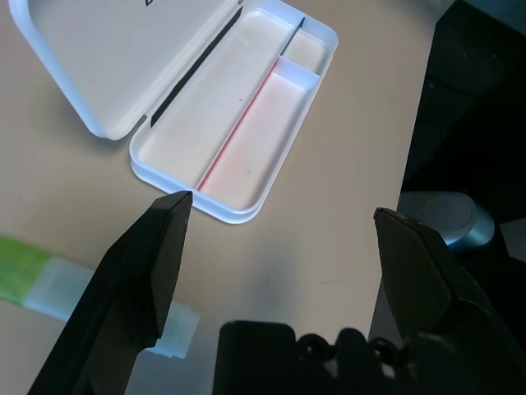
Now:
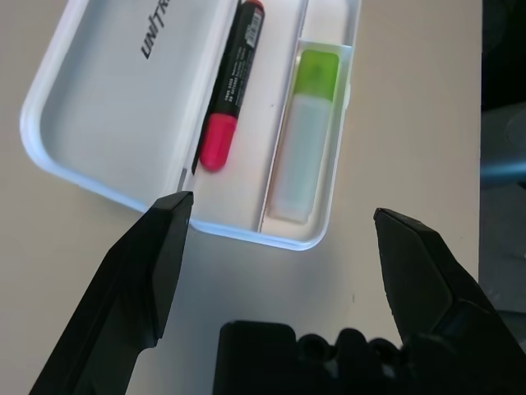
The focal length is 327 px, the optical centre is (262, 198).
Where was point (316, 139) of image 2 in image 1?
[270, 133]
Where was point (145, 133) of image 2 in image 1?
[123, 63]
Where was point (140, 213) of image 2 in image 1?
[87, 144]
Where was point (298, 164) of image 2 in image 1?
[249, 148]
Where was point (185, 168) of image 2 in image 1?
[145, 114]
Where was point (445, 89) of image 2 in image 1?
[383, 133]
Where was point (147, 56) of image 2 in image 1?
[148, 4]
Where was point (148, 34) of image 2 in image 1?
out of view
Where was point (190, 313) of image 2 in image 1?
[102, 244]
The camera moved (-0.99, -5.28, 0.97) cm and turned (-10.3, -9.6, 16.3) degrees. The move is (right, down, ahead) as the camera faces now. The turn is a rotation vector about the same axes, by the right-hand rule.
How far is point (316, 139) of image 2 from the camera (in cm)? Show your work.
Match in image 1: (270, 133)
Lens distortion: small
Corrected for the turn = (270, 133) rotated by (10.3, 9.6, -16.3) degrees = (298, 61)
Disparity in y = 61 - 139 = -78 px
Pixels from centre = 61 - 198 = -137 px
Depth = (focal length * move down - pixels from centre * move ahead) / disparity = (327 * (-5.28) - (-137) * 0.97) / (-78) = (-1726.56 - (-132.89)) / (-78) = -1593.67 / (-78) = 20.4 cm
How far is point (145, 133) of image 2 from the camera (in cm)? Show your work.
Match in image 1: (123, 63)
Lens distortion: small
Corrected for the turn = (123, 63) rotated by (10.3, 9.6, -16.3) degrees = (135, 40)
Disparity in y = 40 - 133 = -93 px
Pixels from centre = 40 - 198 = -158 px
Depth = (focal length * move down - pixels from centre * move ahead) / disparity = (327 * (-5.28) - (-158) * 0.97) / (-93) = (-1726.56 - (-153.26)) / (-93) = -1573.3 / (-93) = 16.9 cm
